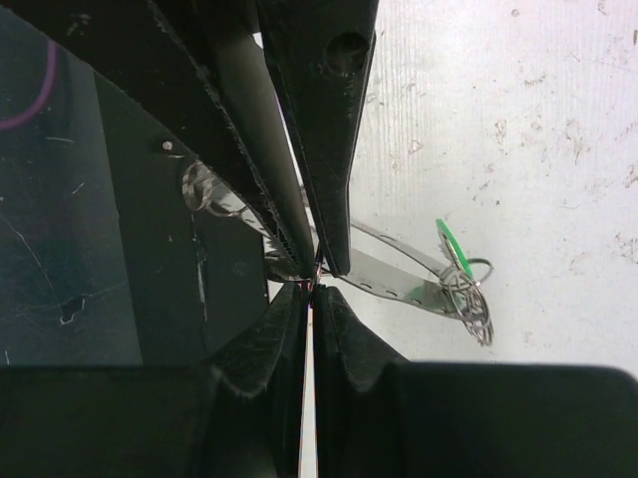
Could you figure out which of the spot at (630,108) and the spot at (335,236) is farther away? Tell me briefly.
Farther: the spot at (630,108)

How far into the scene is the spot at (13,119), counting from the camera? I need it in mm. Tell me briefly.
Close to 389 millimetres.

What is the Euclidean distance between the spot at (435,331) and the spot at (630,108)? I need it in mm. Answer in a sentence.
My estimate is 273 millimetres.

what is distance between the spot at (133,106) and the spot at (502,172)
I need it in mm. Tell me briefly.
Estimated: 342 millimetres.

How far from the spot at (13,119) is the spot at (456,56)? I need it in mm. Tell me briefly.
approx 403 millimetres

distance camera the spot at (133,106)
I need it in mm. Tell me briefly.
About 385 millimetres from the camera.

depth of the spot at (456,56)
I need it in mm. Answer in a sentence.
The camera is 382 millimetres from the spot at (456,56).

